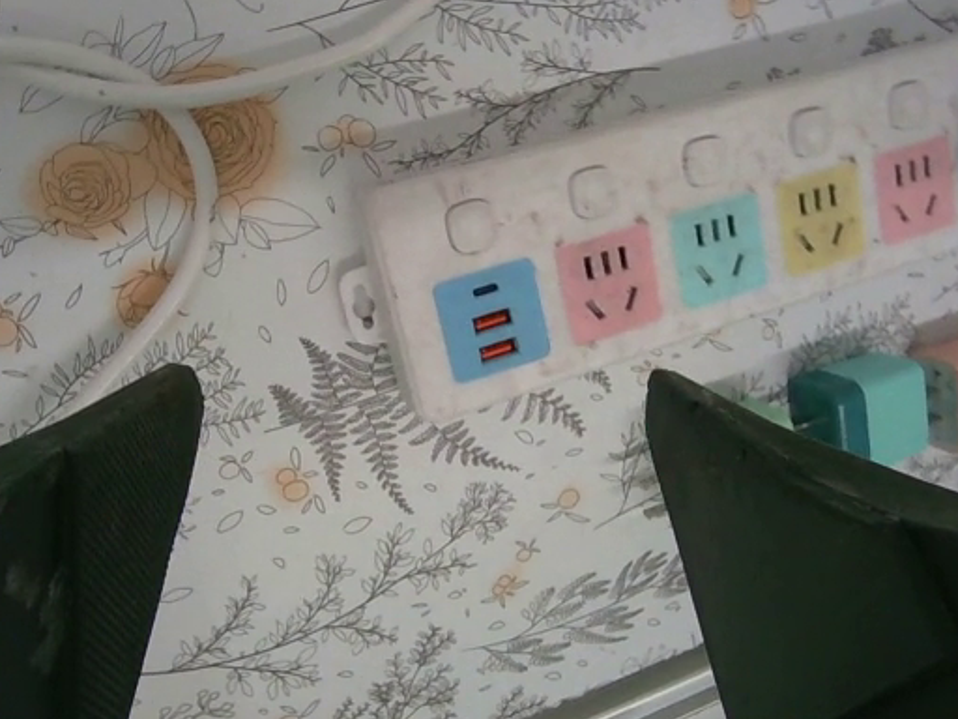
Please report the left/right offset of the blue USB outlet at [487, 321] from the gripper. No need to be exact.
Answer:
Right by 2 centimeters
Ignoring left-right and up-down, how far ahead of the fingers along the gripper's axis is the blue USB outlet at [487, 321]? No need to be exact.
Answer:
Approximately 6 centimeters
